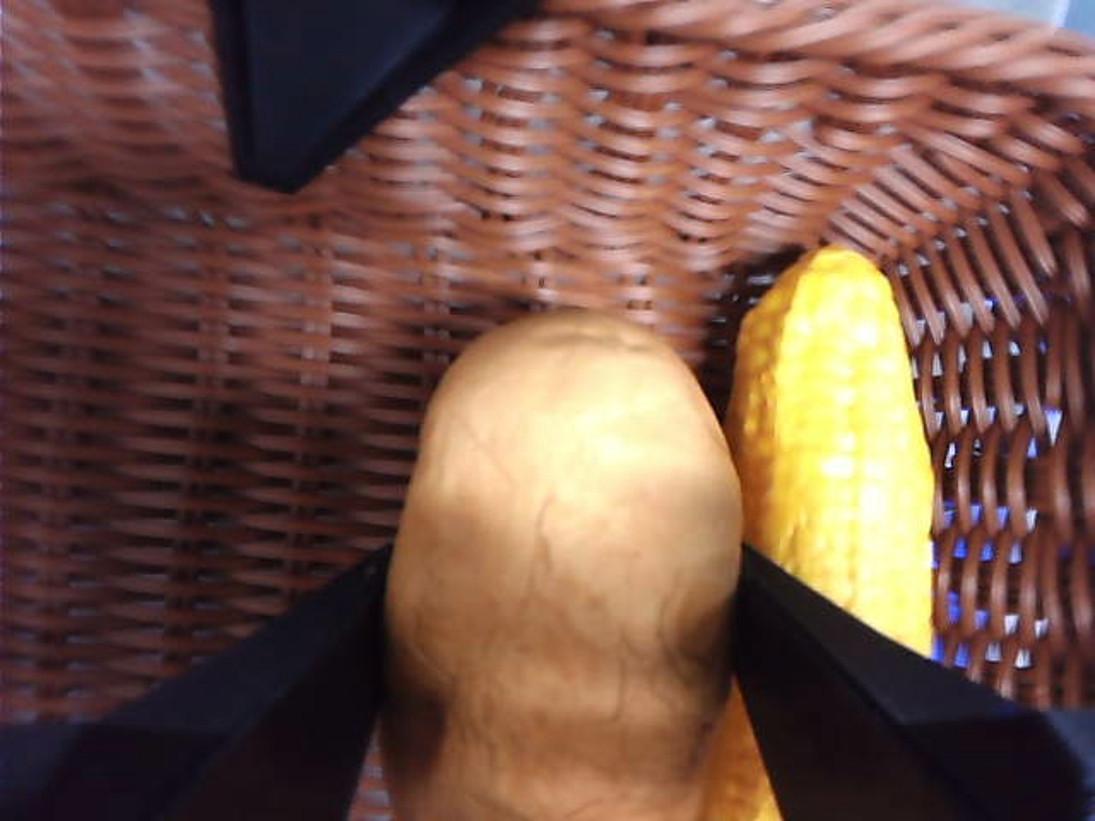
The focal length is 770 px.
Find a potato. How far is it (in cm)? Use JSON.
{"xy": [562, 580], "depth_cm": 9.7}
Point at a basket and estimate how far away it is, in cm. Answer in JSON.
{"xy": [206, 377], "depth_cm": 17.3}
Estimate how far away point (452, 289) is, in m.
0.179
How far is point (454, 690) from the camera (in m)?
0.100
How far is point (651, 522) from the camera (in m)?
0.100
